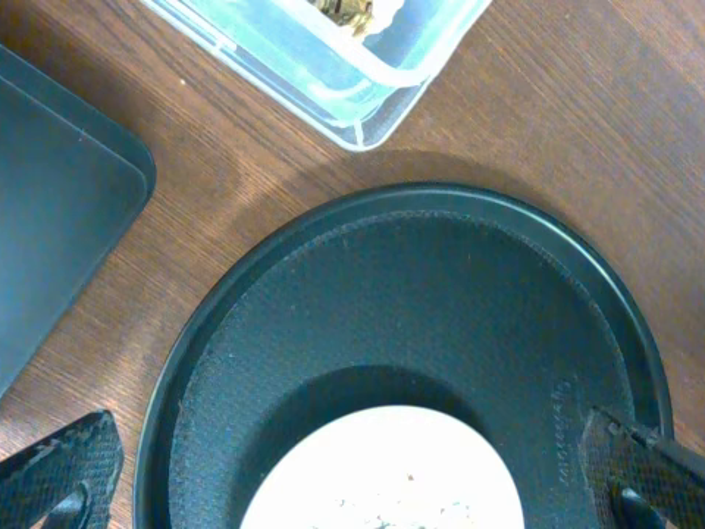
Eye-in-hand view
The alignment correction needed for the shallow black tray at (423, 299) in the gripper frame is 46 mm to the right and 88 mm down.
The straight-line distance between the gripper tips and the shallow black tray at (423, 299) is 230 mm.
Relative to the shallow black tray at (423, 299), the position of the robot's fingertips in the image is lower.
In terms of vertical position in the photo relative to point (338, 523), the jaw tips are further up.
